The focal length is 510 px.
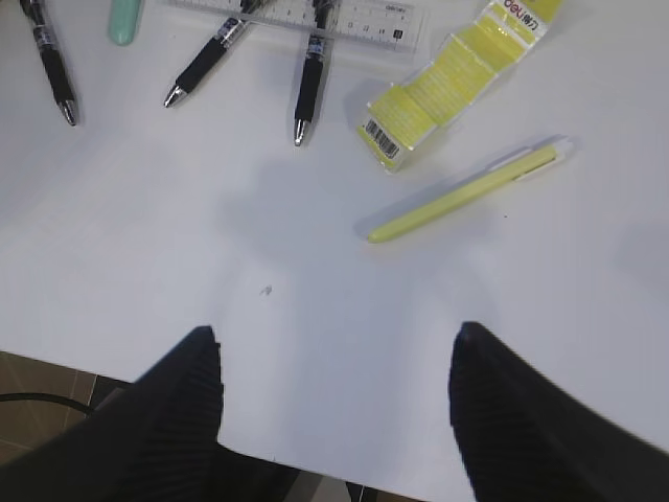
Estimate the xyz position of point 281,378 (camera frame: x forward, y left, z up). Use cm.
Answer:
(30.9, 3.3, -8.8)

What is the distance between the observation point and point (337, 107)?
12.73 inches

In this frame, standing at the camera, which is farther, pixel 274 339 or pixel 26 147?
pixel 26 147

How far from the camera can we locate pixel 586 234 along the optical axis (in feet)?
0.965

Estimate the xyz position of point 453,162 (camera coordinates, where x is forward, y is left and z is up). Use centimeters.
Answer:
(30.9, -7.0, 4.2)

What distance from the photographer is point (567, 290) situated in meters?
0.292

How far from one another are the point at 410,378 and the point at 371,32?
0.207 meters

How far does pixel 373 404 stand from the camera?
300 millimetres

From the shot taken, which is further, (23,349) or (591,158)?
(23,349)

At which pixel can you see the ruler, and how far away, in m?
[345, 16], 0.320 m

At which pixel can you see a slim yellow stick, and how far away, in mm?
[470, 192], 295 mm

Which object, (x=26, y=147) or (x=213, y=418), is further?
(x=26, y=147)

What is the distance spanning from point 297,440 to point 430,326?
0.103m

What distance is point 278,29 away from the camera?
335 mm

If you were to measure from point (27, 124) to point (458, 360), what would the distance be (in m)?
0.351

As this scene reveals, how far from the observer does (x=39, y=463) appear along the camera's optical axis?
0.067m

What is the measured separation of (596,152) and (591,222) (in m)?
0.041

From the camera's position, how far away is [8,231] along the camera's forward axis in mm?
344

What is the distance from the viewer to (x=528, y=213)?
0.984 feet
